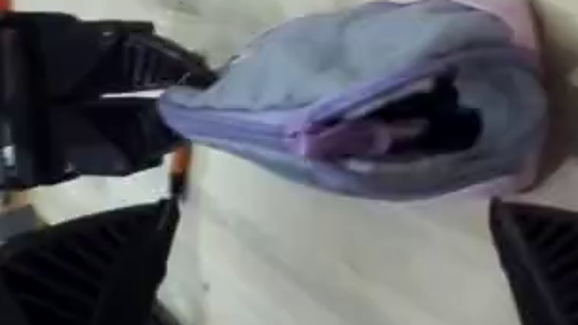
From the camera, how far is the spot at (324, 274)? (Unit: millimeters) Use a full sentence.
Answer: Looking through the camera, the spot at (324, 274) is about 434 mm away.
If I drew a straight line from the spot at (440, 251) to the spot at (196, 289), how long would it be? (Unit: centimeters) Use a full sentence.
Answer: The distance separating the spot at (440, 251) and the spot at (196, 289) is roughly 31.9 cm.
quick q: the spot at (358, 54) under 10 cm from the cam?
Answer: no
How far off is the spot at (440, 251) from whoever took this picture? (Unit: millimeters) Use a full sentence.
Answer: Seen from the camera, the spot at (440, 251) lies at a depth of 339 mm.
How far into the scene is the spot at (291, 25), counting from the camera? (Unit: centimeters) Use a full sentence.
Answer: Looking through the camera, the spot at (291, 25) is about 31.1 cm away.
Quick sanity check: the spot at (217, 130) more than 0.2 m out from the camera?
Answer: yes
